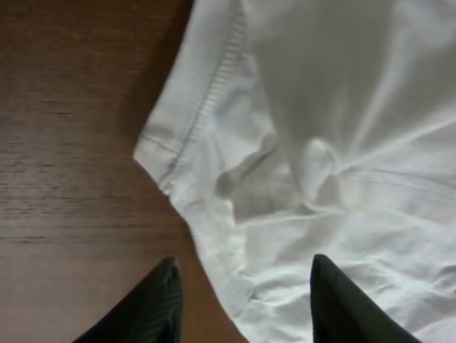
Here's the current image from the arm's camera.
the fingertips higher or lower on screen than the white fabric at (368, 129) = lower
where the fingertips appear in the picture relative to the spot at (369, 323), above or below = above
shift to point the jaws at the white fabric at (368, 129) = right: 5.7 centimeters, up: 0.8 centimeters
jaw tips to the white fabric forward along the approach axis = 8.2 centimeters
